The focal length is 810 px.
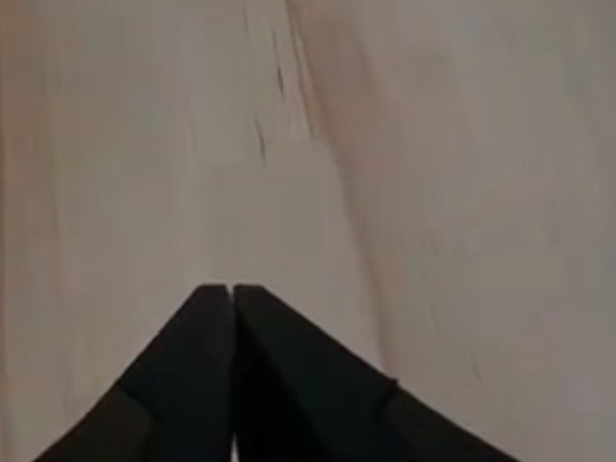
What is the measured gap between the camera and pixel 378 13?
0.278m

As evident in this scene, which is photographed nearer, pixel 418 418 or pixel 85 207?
pixel 418 418

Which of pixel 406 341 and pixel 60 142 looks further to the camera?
pixel 60 142

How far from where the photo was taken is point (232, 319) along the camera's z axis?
0.093 meters

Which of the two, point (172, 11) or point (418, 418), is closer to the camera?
point (418, 418)

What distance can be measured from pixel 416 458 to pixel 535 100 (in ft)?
0.702

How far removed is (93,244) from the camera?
25.6 centimetres

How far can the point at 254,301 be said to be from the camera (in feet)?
0.328

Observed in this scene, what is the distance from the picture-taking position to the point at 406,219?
0.251 meters

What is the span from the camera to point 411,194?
0.831ft

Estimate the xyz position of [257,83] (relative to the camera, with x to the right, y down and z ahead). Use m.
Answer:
(-0.018, -0.050, 0.272)

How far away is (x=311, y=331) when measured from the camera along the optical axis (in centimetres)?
9.1

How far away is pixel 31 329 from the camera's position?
24.8 cm

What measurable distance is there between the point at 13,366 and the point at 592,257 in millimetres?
174

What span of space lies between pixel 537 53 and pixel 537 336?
0.300ft

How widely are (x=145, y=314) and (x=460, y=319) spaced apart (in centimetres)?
9.3

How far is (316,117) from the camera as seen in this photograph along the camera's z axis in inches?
10.47

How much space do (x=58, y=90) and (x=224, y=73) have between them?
0.061 metres

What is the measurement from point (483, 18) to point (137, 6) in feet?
0.397

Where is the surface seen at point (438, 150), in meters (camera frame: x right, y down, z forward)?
(0.039, -0.025, 0.258)

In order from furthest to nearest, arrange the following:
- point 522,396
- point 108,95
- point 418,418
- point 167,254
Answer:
point 108,95 → point 167,254 → point 522,396 → point 418,418

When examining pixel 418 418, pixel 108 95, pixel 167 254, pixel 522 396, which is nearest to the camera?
pixel 418 418

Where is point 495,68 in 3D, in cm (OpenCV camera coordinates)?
(5.8, -5.2, 26.6)
